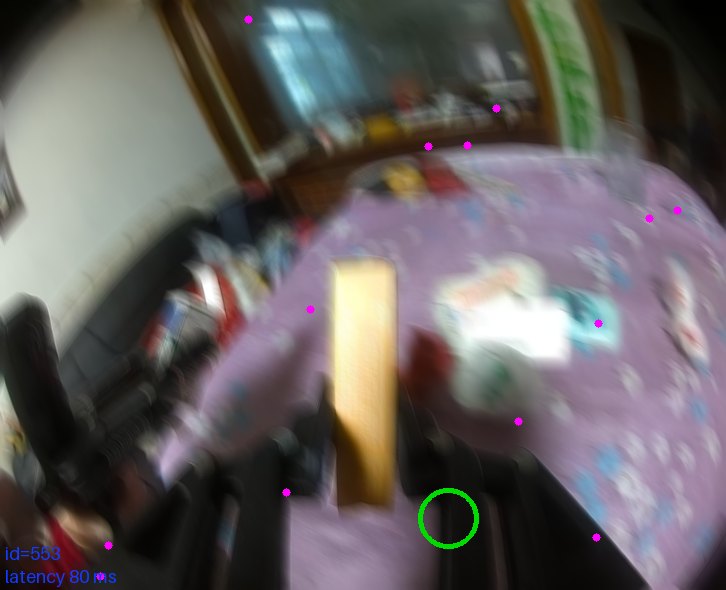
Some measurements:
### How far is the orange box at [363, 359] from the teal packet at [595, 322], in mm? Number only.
223

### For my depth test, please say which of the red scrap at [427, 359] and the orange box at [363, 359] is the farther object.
red scrap

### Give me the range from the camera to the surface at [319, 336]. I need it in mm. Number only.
321

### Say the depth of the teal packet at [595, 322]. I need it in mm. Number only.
180

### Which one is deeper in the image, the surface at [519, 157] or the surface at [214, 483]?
surface at [519, 157]

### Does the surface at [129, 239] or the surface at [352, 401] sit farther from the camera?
surface at [129, 239]

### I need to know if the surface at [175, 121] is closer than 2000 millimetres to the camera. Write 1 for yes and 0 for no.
1

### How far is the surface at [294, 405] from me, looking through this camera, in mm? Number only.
262

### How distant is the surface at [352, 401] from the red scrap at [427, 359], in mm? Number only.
116

